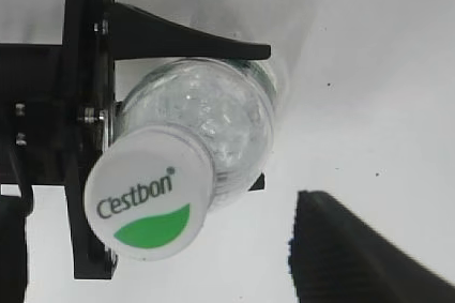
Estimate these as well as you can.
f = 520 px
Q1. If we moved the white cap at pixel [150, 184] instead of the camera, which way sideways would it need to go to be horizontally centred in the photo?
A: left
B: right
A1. B

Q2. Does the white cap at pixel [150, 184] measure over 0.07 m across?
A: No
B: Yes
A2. A

